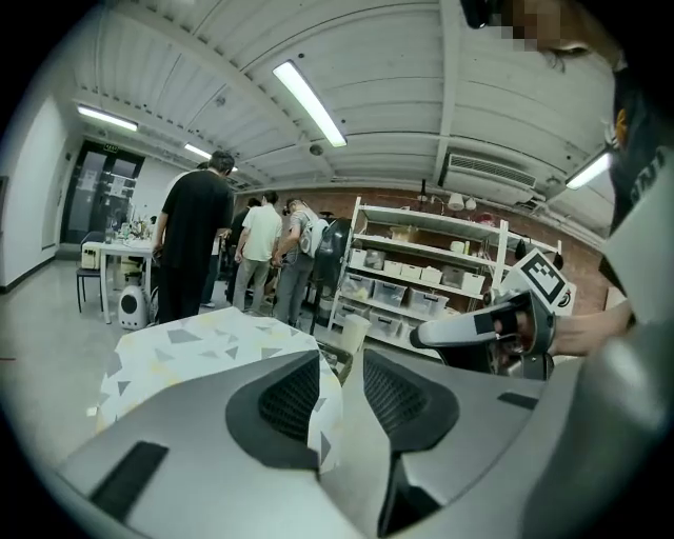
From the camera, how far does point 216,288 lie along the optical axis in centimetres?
257.5

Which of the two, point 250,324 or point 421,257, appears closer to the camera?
point 250,324

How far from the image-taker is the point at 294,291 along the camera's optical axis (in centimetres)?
194.2

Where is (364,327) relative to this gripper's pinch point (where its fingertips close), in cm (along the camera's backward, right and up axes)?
(-164.7, 26.9, -60.2)

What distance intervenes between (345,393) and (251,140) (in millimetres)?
3952

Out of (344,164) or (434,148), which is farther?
(344,164)

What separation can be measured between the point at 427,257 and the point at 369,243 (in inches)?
36.38

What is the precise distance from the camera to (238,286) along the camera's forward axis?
5.724 ft

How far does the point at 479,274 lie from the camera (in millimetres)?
1911

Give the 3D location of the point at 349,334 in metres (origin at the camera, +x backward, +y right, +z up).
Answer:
(-1.812, 0.099, -0.753)

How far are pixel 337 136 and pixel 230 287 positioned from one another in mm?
2434

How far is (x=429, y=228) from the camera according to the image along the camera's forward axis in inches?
87.50

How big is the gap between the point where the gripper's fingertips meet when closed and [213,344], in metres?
0.570

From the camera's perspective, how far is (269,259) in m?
1.797

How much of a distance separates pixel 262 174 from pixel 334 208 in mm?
2404

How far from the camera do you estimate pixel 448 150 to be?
5.216ft

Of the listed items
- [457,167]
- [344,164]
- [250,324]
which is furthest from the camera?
[344,164]

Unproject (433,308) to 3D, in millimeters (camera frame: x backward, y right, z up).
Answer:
(-1691, 1087, -447)

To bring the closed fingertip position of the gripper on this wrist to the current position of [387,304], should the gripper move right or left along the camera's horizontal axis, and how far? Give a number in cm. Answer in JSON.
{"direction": "right", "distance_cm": 58.5}

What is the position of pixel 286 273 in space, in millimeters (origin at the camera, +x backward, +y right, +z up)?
(-1776, -619, -25)

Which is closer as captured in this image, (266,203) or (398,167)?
(266,203)

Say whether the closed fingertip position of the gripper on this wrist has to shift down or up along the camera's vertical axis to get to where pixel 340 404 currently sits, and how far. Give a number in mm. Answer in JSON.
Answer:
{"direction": "down", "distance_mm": 308}

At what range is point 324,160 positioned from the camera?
8.652ft

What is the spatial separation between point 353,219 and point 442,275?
4.534ft

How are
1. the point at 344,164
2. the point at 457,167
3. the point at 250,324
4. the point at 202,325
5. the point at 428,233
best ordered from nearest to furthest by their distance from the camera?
the point at 202,325 < the point at 250,324 < the point at 457,167 < the point at 428,233 < the point at 344,164

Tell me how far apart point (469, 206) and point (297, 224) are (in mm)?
2119

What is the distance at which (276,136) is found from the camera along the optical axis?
208.4cm
